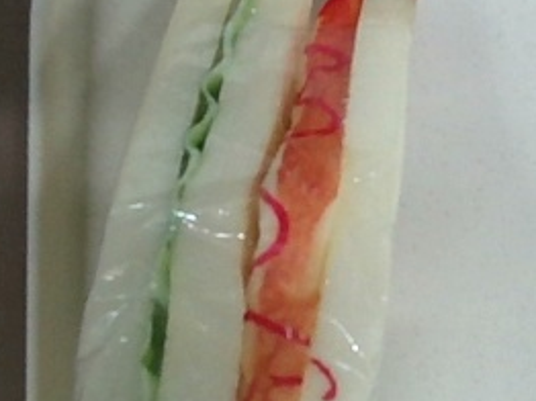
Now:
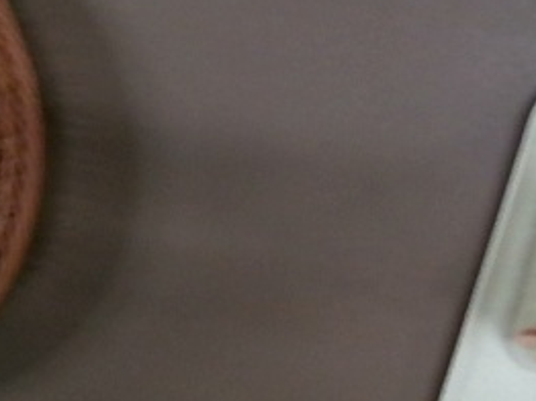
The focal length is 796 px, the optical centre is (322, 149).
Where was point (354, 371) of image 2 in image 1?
out of view
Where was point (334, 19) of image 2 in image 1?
out of view
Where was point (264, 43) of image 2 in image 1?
out of view
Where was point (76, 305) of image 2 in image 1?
out of view
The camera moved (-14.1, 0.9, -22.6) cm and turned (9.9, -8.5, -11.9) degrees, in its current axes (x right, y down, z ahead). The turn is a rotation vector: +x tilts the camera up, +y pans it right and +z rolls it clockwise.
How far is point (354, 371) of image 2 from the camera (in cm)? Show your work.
Match in image 1: out of view, so can't triangulate
Depth by eye ≈ 44.6 cm
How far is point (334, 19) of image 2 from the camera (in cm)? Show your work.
Match in image 1: out of view, so can't triangulate
Depth by eye ≈ 43.7 cm
